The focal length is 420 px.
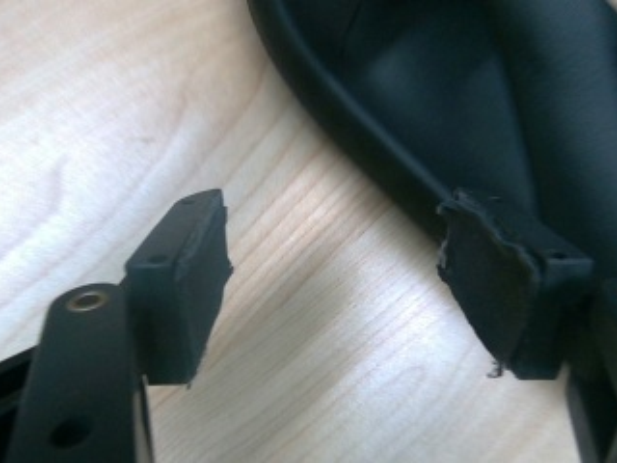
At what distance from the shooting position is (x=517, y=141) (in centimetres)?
14.8

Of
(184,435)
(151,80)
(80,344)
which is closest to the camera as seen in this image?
(80,344)

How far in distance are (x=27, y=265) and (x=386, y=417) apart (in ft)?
0.41

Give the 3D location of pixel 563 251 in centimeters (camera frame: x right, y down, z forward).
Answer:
(4.7, 0.4, 7.6)

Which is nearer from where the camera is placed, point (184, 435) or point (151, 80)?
point (184, 435)

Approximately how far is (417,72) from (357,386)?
11.2cm

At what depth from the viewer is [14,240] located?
0.13 m

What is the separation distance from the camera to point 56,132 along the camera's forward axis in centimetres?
14.2

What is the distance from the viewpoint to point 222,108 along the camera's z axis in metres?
0.15

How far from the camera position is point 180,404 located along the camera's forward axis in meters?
0.13

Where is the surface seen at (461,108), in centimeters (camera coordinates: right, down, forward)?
(5.5, -4.4, 15.0)

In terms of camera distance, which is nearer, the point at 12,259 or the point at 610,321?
the point at 610,321

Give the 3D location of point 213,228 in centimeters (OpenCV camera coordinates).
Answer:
(-2.2, -0.1, 9.5)

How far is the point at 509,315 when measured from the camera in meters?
0.08

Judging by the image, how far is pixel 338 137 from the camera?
5.87 inches

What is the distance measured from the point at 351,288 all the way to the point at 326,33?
3.54 inches

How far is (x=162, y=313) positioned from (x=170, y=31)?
123mm

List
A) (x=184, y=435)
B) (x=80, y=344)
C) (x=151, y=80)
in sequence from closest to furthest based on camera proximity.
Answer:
(x=80, y=344) → (x=184, y=435) → (x=151, y=80)

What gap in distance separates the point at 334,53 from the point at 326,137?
29 mm

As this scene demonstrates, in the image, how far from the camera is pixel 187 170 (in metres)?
0.15

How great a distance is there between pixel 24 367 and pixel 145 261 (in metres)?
0.03

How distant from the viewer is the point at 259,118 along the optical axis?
0.503ft

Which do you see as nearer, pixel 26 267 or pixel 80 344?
pixel 80 344
